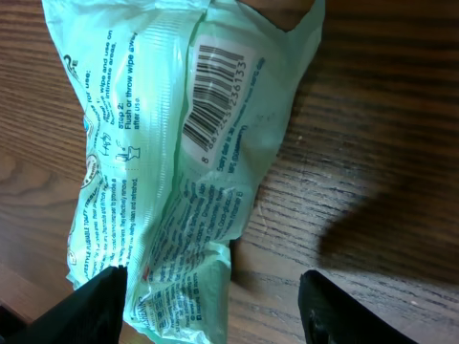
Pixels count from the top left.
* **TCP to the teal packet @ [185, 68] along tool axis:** 8mm.
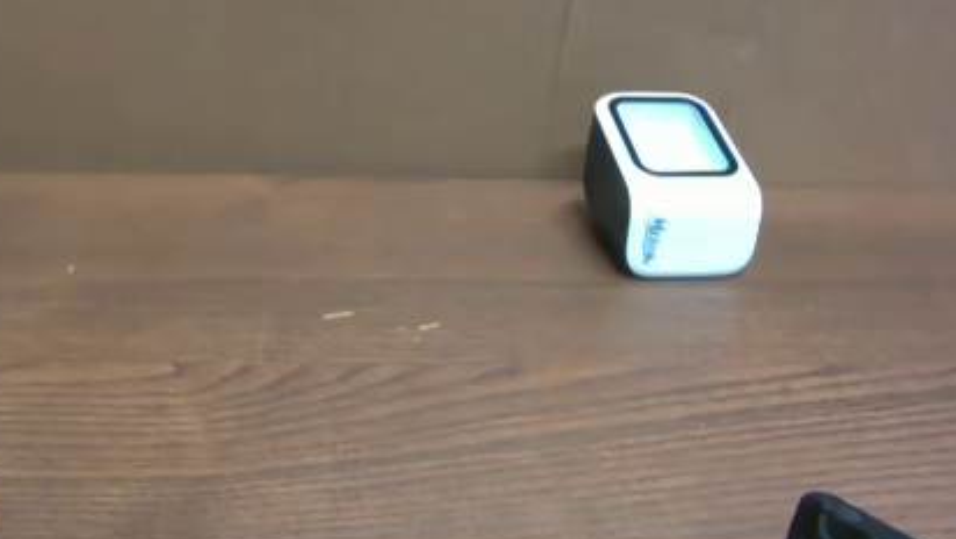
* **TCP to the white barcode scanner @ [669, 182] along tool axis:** 385mm.
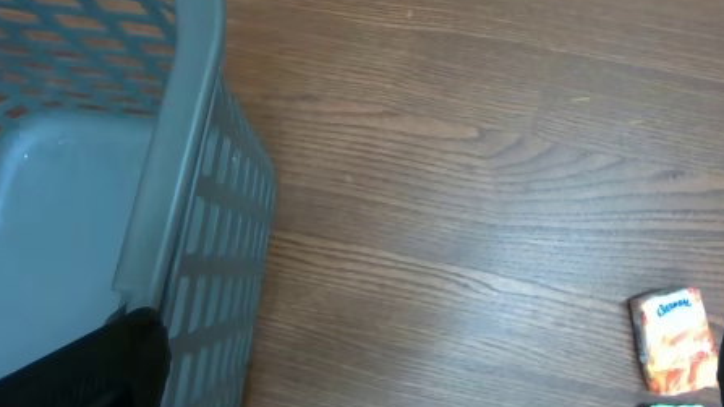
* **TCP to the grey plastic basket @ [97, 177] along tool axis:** 303mm.
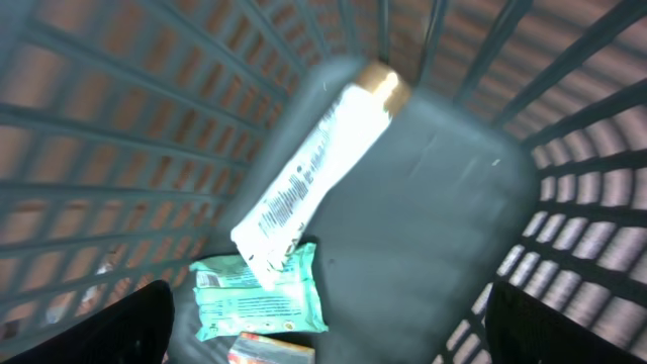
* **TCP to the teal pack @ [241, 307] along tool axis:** 154mm.
